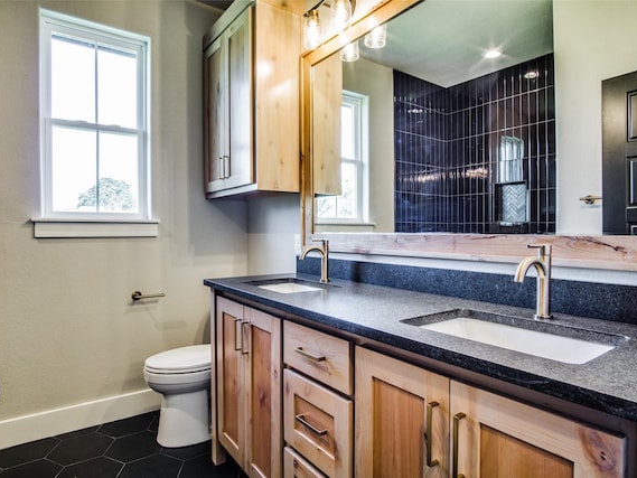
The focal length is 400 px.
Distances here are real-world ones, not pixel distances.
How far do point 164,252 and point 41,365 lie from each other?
2.97 ft

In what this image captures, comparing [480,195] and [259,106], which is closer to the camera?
[480,195]

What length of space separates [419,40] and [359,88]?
40cm

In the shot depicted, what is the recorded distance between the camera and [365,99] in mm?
2001

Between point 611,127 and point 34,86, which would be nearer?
point 611,127

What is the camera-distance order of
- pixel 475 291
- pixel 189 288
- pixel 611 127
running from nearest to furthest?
1. pixel 611 127
2. pixel 475 291
3. pixel 189 288

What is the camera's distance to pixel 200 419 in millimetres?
2219

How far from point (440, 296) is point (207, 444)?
1534 millimetres

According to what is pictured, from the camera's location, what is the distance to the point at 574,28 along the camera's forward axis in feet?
3.97

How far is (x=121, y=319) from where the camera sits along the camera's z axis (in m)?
2.51

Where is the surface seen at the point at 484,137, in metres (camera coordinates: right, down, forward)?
(0.60, -0.37, 1.45)

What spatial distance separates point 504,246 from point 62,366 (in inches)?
95.2

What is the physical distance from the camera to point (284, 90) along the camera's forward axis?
7.40 feet

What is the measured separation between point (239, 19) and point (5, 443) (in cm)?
262

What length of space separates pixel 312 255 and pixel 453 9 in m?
1.35

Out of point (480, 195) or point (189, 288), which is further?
point (189, 288)

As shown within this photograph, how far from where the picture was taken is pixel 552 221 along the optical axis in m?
1.25

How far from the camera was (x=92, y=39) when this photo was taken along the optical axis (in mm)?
2465

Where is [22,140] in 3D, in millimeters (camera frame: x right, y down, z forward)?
(-1603, -534, 2202)

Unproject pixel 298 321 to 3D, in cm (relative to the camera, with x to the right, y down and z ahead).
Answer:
(-7, 28, 136)

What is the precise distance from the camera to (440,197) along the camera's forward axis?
5.28ft

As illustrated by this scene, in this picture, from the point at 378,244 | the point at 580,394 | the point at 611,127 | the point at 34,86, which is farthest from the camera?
the point at 34,86

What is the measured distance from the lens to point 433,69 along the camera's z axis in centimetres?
166
